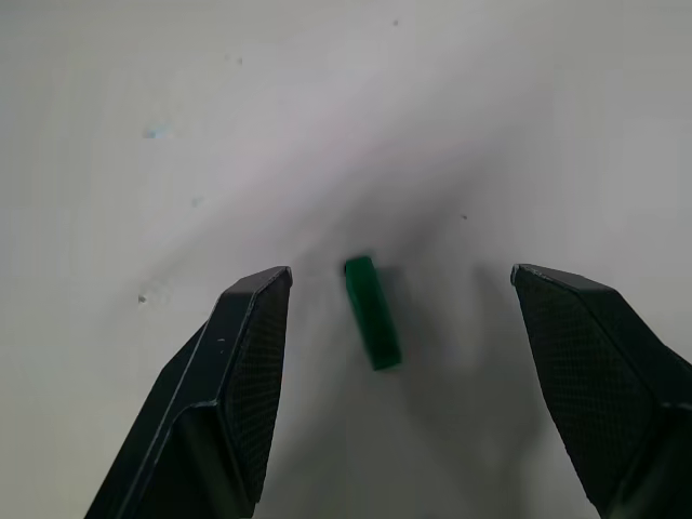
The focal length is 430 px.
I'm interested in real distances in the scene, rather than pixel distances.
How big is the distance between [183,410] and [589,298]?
68mm

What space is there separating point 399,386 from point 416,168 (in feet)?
0.24

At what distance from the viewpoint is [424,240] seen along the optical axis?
0.14m

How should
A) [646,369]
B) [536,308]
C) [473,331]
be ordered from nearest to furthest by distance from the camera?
[646,369] < [536,308] < [473,331]

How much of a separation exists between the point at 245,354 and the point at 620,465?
0.06m

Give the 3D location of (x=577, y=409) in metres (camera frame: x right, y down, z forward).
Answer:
(0.041, 0.026, 0.074)

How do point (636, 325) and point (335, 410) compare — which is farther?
point (335, 410)

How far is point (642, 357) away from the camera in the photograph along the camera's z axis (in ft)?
0.20

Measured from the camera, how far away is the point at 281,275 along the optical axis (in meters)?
0.09

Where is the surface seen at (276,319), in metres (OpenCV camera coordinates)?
(-0.013, 0.012, 0.085)

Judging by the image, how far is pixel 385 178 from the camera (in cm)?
14.7

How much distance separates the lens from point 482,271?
13.1 cm

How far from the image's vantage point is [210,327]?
7.0 cm

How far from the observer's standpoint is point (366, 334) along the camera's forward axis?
0.12m

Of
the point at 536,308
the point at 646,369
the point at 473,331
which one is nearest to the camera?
the point at 646,369

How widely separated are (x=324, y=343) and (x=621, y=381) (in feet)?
0.25

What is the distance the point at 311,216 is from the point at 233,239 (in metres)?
0.03

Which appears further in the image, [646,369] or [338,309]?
[338,309]

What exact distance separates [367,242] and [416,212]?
20 millimetres

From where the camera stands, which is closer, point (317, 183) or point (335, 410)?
point (335, 410)

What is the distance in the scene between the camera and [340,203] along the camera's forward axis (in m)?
0.14

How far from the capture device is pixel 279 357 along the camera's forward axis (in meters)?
0.09

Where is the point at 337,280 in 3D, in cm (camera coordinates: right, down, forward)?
(-0.1, 0.7, 13.2)
